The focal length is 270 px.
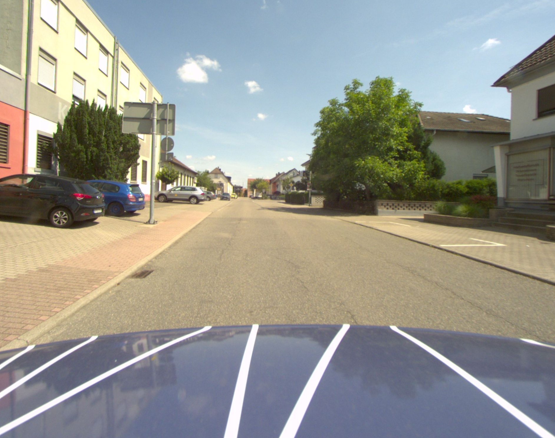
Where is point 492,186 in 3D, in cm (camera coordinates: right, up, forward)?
(1420, 226, 1902)

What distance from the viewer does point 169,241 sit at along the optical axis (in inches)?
311

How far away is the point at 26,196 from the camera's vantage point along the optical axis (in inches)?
277

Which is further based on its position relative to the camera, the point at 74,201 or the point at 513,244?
the point at 513,244

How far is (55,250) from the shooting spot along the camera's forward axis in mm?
5987

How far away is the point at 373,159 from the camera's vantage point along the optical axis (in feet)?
58.0

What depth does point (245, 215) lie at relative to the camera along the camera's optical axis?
15.9 meters

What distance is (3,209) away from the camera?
22.8ft

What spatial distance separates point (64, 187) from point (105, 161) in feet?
16.6

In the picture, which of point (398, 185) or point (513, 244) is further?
point (398, 185)

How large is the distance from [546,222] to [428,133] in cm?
1298

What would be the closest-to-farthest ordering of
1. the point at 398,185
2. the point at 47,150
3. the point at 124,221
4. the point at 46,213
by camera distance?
the point at 46,213 < the point at 124,221 < the point at 47,150 < the point at 398,185

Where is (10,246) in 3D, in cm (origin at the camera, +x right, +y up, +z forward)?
(-610, -63, 573)

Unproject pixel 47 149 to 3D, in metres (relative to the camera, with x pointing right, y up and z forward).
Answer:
(-10.53, 3.13, 11.12)

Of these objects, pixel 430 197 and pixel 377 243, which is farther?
pixel 430 197

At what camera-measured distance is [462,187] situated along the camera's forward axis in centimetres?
1846

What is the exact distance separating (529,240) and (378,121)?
10919mm

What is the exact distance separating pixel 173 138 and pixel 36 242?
5612mm

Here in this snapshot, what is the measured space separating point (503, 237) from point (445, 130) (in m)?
13.5

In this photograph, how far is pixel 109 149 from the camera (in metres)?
11.8

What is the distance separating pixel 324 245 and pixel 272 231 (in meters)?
3.03

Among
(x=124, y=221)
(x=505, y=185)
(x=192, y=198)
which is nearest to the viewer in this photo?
(x=124, y=221)

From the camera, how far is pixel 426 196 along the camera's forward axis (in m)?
18.3
